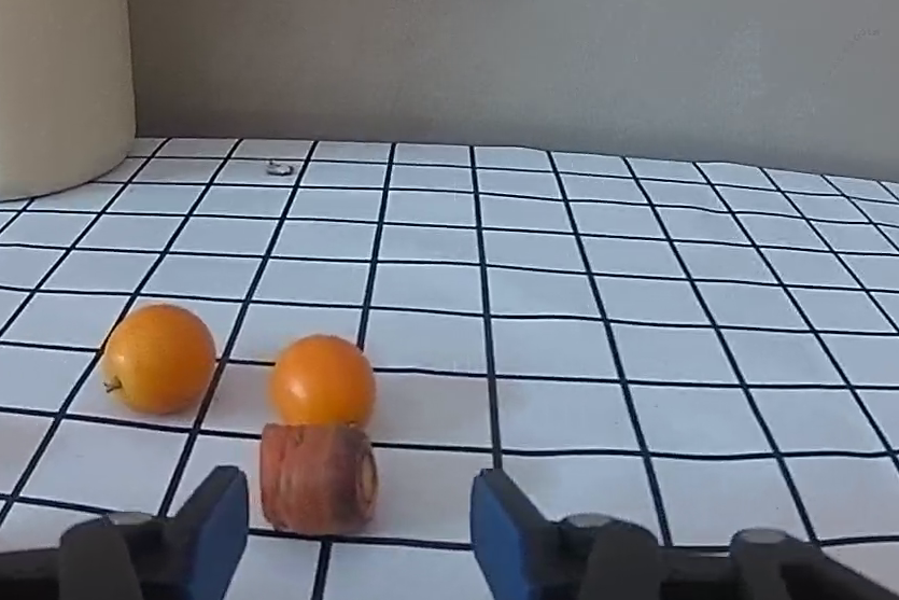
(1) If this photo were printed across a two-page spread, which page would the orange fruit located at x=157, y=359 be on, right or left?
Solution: Left.
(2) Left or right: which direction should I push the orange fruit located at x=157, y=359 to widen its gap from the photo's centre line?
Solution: Left.
